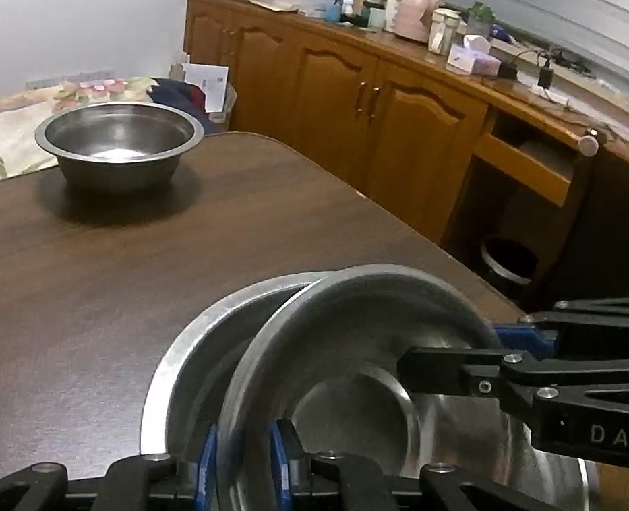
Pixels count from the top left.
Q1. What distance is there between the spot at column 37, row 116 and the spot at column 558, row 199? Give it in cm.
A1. About 132.3 centimeters.

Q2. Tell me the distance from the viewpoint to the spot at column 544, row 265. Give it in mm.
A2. About 780 millimeters.

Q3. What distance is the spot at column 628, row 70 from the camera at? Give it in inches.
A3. About 51.1 inches.

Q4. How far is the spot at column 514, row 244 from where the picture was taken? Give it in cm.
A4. About 159.1 centimeters.

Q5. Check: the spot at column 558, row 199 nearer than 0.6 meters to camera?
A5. No.

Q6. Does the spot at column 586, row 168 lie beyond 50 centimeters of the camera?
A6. Yes.

